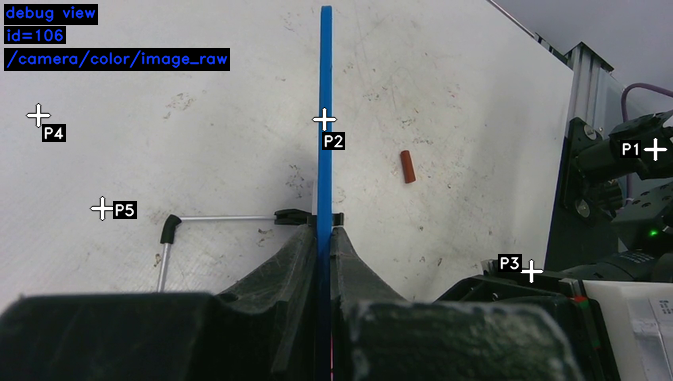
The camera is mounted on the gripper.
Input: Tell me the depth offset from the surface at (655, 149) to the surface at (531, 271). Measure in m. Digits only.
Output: -0.184
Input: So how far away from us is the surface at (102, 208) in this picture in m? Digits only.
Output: 0.293
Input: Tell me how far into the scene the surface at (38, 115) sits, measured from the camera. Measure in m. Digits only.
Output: 0.297
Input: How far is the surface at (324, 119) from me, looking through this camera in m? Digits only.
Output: 0.149
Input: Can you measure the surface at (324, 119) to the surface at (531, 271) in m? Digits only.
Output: 0.200
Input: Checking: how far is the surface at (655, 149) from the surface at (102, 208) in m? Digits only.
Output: 0.630
